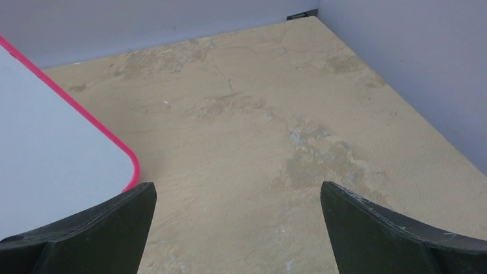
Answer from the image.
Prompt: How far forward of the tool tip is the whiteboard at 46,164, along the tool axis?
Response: Approx. 7 cm.

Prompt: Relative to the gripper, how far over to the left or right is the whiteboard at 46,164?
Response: 16 cm to the left.

